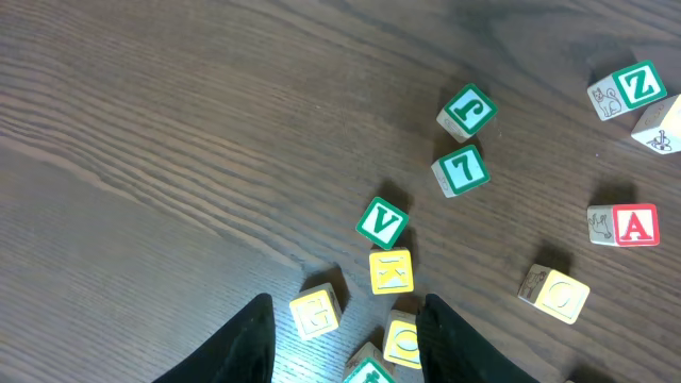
With y measured upward from the image's bottom edge, is the y of the yellow block at 400,340 greater than the y of the yellow-edged block at 388,262? -> No
Which direction in the camera image, left or right, would you advise sending the gripper so it ends up nearer the yellow block at 400,340? -> Right
